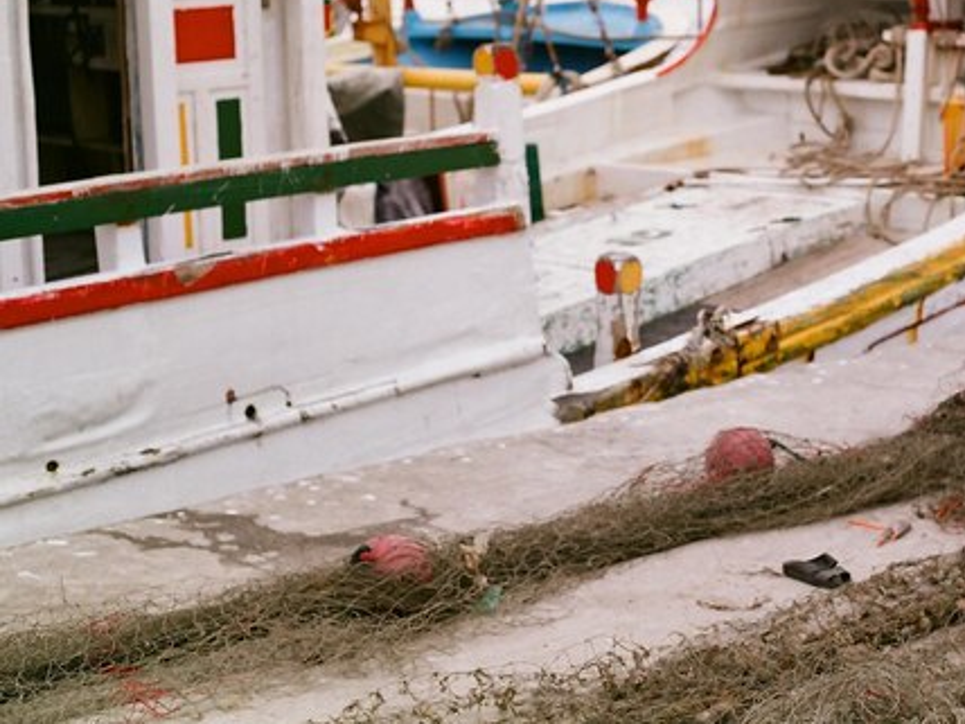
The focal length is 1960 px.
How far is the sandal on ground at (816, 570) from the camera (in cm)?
577.0
